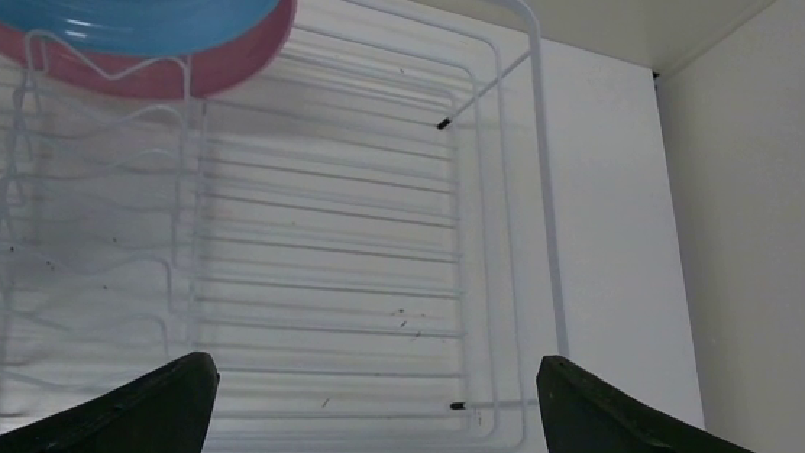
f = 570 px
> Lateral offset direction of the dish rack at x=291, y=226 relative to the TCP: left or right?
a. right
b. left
b
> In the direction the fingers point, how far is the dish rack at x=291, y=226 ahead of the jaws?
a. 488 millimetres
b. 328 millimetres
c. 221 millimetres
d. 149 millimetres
c
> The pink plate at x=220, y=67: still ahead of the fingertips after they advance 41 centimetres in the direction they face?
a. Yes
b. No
b
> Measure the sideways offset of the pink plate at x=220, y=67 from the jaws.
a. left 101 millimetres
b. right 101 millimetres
a
